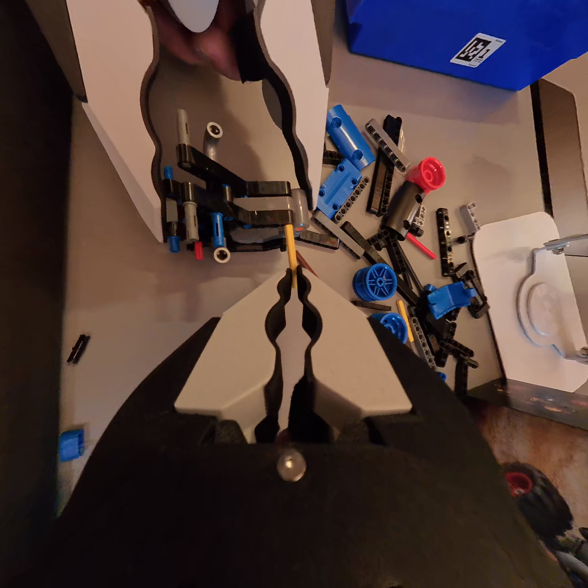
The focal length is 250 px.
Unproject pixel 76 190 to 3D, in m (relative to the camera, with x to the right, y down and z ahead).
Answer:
(-0.133, -0.063, 0.151)

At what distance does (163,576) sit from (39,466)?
0.146 m

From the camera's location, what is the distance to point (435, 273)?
0.813 feet

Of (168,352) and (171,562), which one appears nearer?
(171,562)

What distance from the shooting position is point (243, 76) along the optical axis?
137 millimetres

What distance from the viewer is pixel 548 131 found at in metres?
0.342

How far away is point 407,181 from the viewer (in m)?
0.235

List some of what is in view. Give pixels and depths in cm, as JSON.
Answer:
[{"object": "thin yellow axle", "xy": [290, 246], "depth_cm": 14.6}, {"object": "blue bin", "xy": [461, 38], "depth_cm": 23.1}]

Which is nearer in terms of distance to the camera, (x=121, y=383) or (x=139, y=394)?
(x=139, y=394)

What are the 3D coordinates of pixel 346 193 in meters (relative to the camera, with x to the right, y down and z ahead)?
(0.045, -0.086, 0.210)

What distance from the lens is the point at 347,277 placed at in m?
0.213

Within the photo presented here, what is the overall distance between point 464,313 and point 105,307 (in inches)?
12.28

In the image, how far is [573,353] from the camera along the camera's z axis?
29.7 centimetres

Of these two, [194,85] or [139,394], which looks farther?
[194,85]

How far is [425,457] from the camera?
54 millimetres

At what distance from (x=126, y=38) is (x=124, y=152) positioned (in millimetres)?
38

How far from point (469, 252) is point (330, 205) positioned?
0.175m

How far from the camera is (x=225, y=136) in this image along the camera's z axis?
18.6 centimetres
